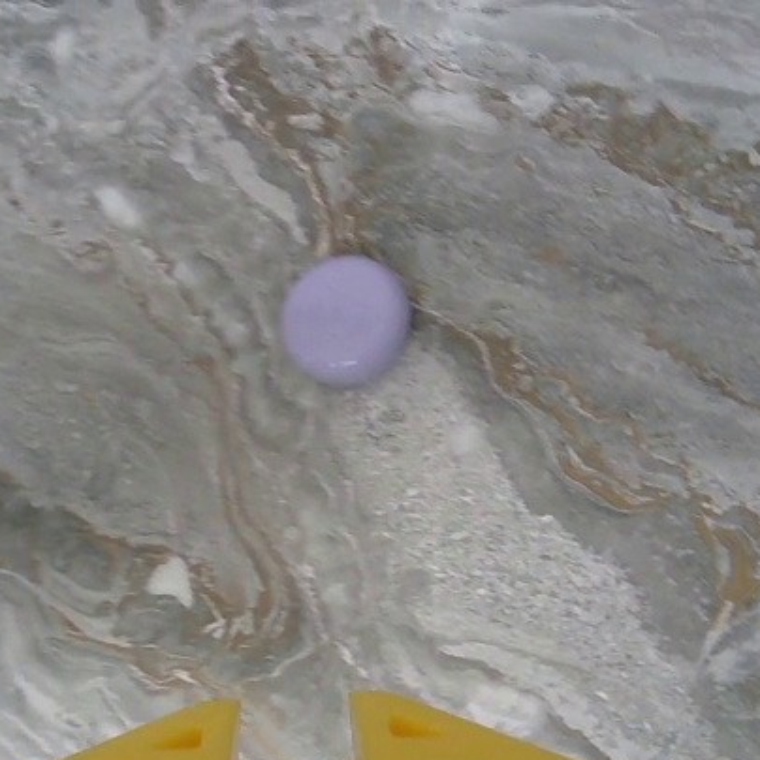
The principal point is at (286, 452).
Report x, y, z in inches for the lilac puck, relative to the camera, with axes x right, y down, z forward.

(0.8, -1.9, 10.7)

